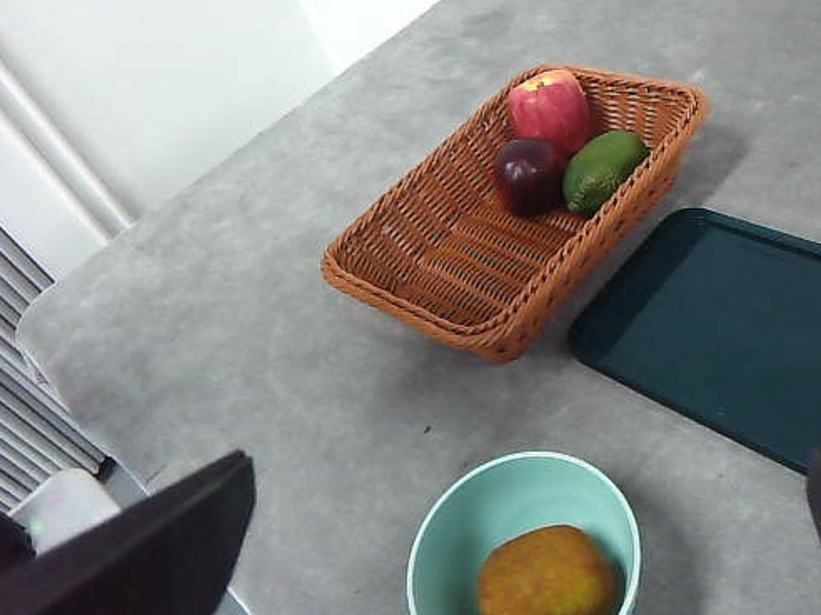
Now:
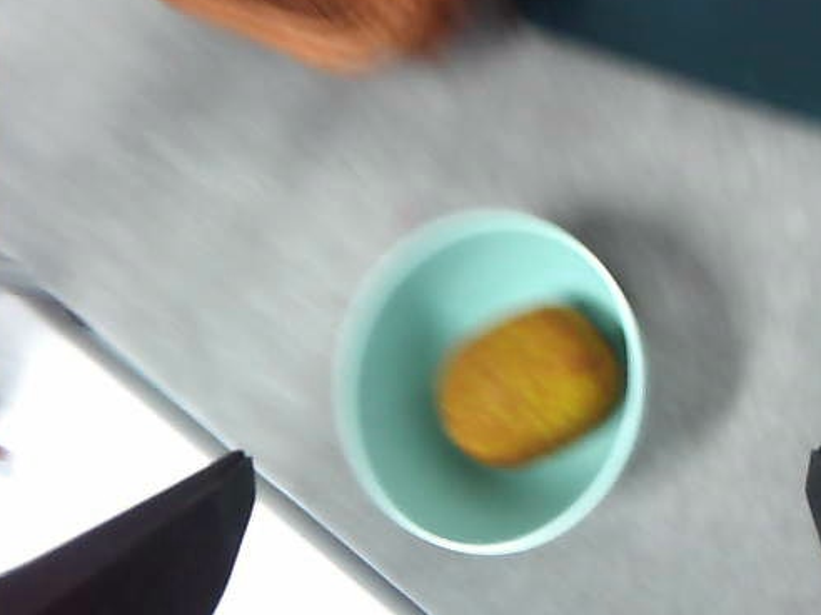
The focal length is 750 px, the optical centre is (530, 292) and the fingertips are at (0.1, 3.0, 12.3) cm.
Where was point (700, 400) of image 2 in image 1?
out of view
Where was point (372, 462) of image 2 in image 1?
out of view
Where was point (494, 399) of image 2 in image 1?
[526, 581]
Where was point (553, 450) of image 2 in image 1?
out of view
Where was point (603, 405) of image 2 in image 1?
[603, 608]
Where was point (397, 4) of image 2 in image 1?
[512, 322]
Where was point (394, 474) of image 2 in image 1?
out of view
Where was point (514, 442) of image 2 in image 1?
out of view
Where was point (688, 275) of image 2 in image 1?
[667, 536]
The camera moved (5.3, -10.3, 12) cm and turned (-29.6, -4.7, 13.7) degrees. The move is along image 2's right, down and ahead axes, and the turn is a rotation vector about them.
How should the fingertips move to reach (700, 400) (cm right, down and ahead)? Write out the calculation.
Same point in image 1: out of view, so can't triangulate
Depth by eye ~ 28.8 cm
Right of the camera = (x - centre x) * depth / focal length = (700 - 530) * 28.8 / 750 = 6.5 cm
Down from the camera = (y - centre y) * depth / focal length = (400 - 292) * 28.8 / 750 = 4.1 cm
Offset = (right, down, depth) - fingertips = (6.5, 4.1, 28.8) - (0.1, 3.0, 12.3) = (6.4, 1.1, 16.5) cm
Between the fingers? no
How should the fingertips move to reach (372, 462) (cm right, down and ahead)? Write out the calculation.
Same point in image 1: out of view, so can't triangulate
Depth by eye ~ 28.4 cm
Right of the camera = (x - centre x) * depth / focal length = (372 - 530) * 28.4 / 750 = -6.0 cm
Down from the camera = (y - centre y) * depth / focal length = (462 - 292) * 28.4 / 750 = 6.4 cm
Offset = (right, down, depth) - fingertips = (-6.0, 6.4, 28.4) - (0.1, 3.0, 12.3) = (-6.1, 3.4, 16.1) cm
Between the fingers? no
